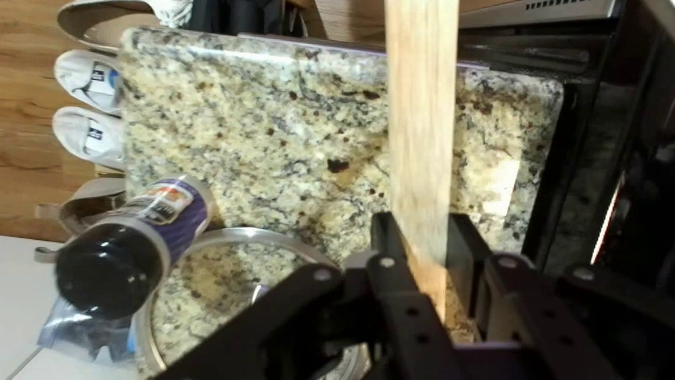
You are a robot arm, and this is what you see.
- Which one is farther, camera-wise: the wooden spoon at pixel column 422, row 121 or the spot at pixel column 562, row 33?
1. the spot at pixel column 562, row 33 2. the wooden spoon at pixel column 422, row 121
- 1.
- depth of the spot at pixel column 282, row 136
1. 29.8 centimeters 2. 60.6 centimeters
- 1.
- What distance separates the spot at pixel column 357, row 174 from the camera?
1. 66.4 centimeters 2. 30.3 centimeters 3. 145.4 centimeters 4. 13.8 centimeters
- 2.
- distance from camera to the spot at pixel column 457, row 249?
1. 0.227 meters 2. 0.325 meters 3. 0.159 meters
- 3.
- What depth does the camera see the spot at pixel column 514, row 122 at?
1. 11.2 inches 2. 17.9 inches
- 1.
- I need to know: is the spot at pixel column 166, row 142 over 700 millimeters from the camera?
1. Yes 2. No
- 2.
